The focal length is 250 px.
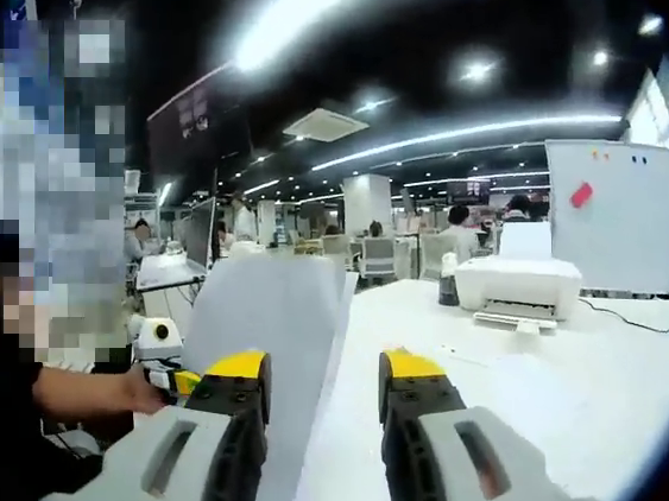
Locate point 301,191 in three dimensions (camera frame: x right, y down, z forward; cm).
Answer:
(-71.6, -127.2, 527.8)

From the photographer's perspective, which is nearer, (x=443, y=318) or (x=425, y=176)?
(x=443, y=318)

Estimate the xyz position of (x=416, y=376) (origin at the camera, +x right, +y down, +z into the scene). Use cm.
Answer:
(3.2, 4.9, 8.4)

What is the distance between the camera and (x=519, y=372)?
33.9cm

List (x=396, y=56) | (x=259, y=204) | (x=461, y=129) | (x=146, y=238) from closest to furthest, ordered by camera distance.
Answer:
(x=396, y=56)
(x=146, y=238)
(x=461, y=129)
(x=259, y=204)

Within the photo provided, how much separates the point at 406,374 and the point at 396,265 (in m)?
3.347

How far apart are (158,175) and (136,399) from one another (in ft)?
3.033

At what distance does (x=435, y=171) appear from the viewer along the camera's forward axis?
5395 mm

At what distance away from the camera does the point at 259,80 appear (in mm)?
2312

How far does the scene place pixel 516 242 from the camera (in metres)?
0.791

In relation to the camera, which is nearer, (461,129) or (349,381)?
(349,381)

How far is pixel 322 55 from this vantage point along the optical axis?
200.2 centimetres

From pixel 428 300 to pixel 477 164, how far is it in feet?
17.991

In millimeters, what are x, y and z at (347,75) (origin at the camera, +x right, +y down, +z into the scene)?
(174, -2029, 2385)

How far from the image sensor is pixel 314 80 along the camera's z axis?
244.5 centimetres

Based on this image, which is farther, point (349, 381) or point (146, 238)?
point (146, 238)

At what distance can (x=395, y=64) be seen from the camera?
2.155 metres

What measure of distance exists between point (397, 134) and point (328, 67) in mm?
2166

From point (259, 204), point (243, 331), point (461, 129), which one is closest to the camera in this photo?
point (243, 331)

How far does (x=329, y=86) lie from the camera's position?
8.492 feet

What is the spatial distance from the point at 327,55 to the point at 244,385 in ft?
9.275

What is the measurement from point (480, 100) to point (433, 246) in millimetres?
2323

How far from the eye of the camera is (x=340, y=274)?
246 mm
